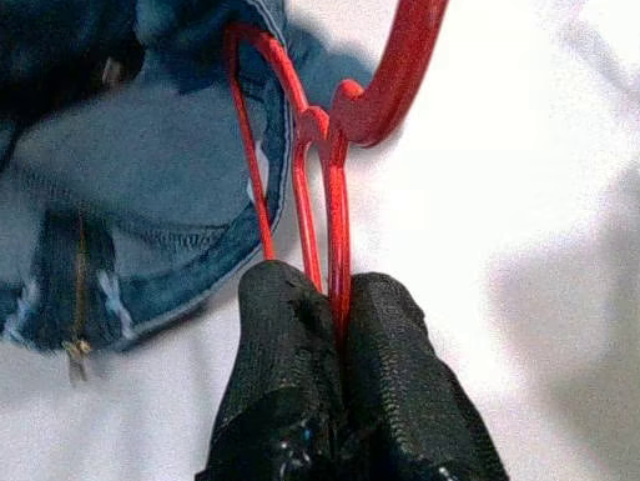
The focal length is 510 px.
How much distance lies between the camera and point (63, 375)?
21.2 cm

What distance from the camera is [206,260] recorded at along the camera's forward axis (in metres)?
0.21

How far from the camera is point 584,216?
0.25m

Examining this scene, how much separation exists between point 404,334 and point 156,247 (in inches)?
6.73

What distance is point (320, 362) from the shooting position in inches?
2.61

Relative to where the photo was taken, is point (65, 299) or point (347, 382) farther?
point (65, 299)

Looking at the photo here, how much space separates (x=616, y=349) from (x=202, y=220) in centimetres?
17.5

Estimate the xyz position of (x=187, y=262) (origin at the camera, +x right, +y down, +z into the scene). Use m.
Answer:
(-0.058, 0.010, 0.217)

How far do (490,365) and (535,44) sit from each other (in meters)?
0.28

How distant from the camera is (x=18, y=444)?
0.19 meters

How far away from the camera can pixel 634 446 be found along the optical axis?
0.557ft

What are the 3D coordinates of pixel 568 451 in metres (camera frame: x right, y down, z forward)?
(0.082, 0.070, 0.171)

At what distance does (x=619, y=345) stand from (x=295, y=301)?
0.17 metres

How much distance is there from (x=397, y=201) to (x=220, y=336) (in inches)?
4.74

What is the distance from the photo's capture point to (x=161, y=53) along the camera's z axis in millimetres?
250

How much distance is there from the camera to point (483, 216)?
0.843 feet

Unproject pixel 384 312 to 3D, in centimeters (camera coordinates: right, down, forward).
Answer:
(1.0, 1.1, 7.8)

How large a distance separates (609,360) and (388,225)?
113mm

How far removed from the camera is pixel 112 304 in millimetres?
206

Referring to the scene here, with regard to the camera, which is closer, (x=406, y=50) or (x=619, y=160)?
(x=406, y=50)

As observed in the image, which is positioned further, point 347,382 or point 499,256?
point 499,256
